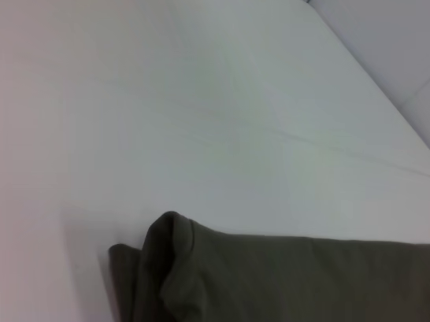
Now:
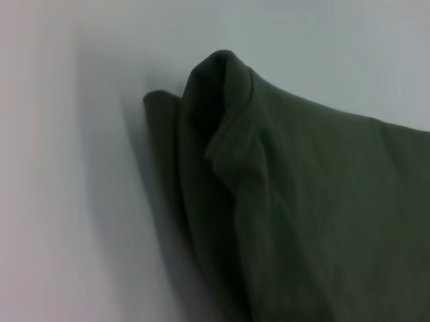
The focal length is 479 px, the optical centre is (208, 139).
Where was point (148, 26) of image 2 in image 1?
[110, 195]
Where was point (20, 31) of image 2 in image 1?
[16, 219]
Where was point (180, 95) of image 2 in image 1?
[140, 248]
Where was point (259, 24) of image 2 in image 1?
[196, 175]
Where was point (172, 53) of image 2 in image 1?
[131, 213]
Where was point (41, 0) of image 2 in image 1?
[29, 192]
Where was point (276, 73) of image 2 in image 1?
[215, 213]
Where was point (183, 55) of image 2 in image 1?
[139, 213]
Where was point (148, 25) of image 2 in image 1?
[110, 194]
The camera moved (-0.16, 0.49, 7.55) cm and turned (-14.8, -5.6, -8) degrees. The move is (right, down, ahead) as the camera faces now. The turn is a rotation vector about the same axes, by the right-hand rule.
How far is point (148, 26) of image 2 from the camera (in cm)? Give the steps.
Match in image 1: (110, 195)
Lens distortion: small
Without the rotation = (110, 195) rotated by (14.8, 5.6, 8) degrees = (159, 60)
Parallax in y = 60 − 26 = 34 px
Pixels from centre = 60 − 139 = -79 px
Depth = (focal length × move down − pixels from centre × move ahead) / parallax = (479 × 0.49 − (-79) × 7.55) / 34 = (234.71 − (-596.45)) / 34 = 831.16 / 34 = 24.4 cm
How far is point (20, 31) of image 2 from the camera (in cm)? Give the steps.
Match in image 1: (16, 219)
Lens distortion: small
Without the rotation = (16, 219) rotated by (14.8, 5.6, 8) degrees = (69, 71)
Parallax in x = 69 − 20 = 49 px
Pixels from centre = 69 − 208 = -139 px
Depth = (focal length × move right − pixels from centre × move ahead) / parallax = (479 × (-0.16) − (-139) × 7.55) / 49 = (-76.64 − (-1049.45)) / 49 = 972.81 / 49 = 19.9 cm
